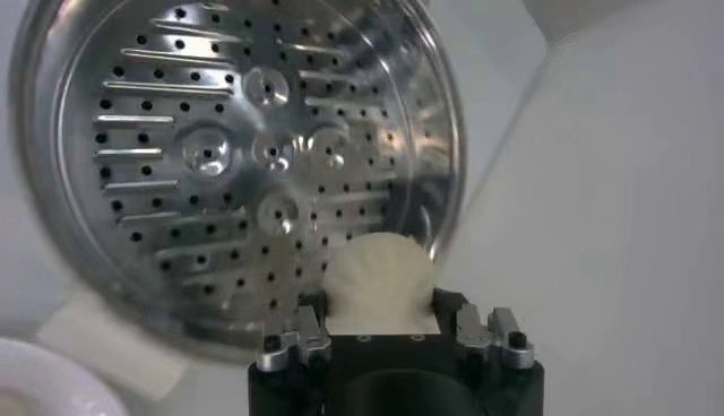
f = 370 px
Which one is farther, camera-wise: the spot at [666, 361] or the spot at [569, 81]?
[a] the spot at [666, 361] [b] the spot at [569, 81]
[b]
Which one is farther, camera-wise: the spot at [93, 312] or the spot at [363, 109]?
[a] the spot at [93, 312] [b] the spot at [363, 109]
[b]
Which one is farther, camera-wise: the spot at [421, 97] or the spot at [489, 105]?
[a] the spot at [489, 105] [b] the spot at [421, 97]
[a]
